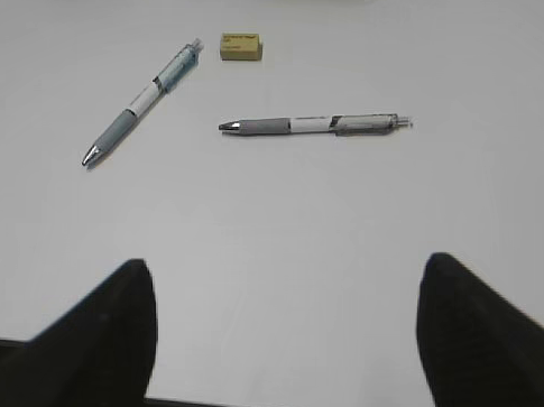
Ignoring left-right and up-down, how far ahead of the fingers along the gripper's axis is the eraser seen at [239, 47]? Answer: Around 36.2 centimetres.
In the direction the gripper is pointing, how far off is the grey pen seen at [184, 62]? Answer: Around 35.4 centimetres.
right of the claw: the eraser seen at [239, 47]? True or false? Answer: False.
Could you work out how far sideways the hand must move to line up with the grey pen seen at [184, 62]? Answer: Left: 7.9 centimetres.
